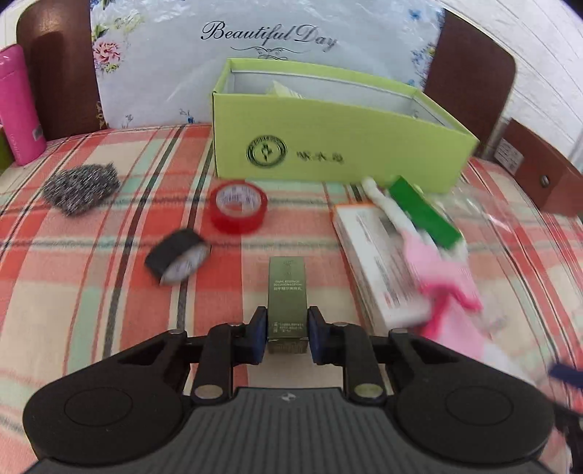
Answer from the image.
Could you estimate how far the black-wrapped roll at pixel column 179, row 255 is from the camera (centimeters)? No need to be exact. 16 centimeters.
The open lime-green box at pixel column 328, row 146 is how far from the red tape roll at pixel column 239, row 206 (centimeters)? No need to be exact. Estimated: 10 centimeters.
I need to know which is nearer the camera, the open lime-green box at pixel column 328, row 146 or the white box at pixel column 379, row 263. The white box, by the look of it.
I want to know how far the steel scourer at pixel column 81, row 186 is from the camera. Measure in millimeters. It's roughly 178 millimeters from the lens.
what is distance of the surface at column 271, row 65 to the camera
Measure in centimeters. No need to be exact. Estimated at 29 centimeters.
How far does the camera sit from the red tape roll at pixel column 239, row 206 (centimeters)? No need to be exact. Close to 21 centimeters.
